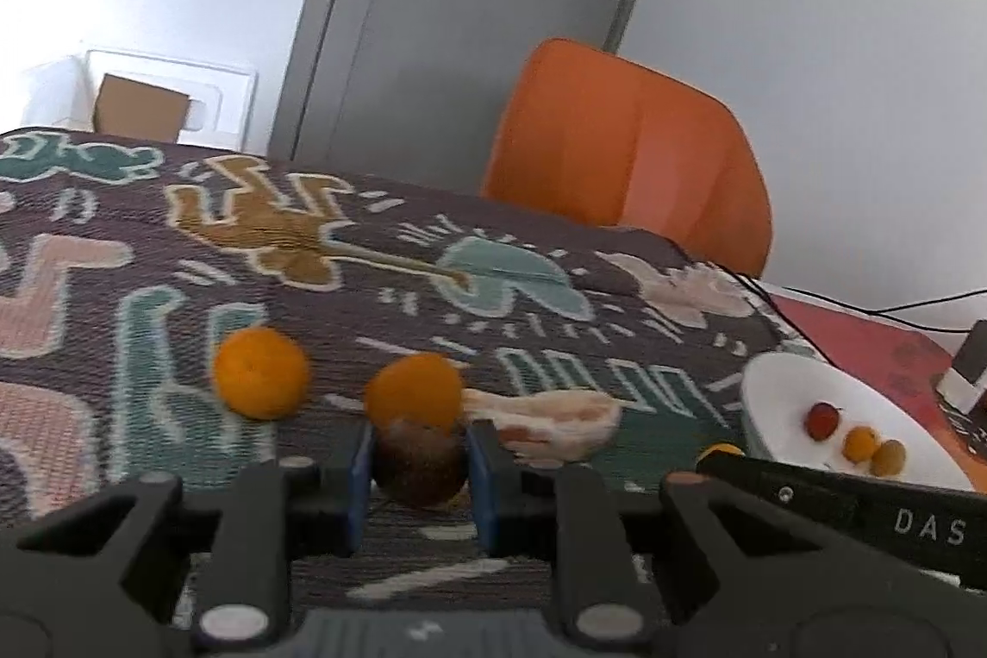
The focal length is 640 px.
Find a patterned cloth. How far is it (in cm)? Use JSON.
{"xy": [2, 343], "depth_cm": 22.4}
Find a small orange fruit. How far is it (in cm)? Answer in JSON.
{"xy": [260, 370], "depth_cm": 23.3}
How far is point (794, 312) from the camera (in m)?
0.59
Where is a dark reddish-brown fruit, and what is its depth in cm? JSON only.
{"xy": [821, 421], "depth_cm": 34.4}
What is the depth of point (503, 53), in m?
1.67
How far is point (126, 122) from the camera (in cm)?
147.3
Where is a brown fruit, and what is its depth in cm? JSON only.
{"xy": [888, 460], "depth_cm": 32.0}
